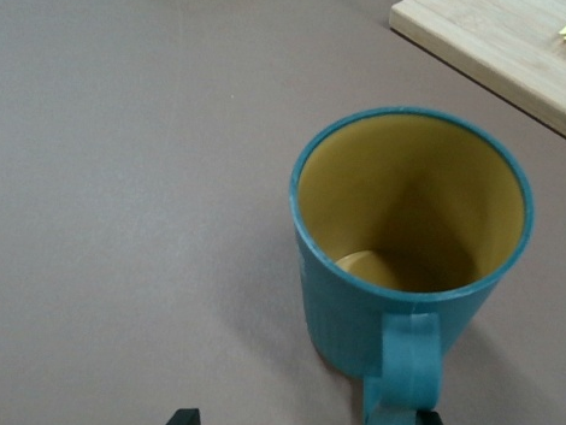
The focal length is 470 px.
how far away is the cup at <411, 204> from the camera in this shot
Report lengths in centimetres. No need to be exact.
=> 21
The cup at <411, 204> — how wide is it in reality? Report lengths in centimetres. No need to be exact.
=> 7
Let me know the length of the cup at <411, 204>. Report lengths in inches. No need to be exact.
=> 4
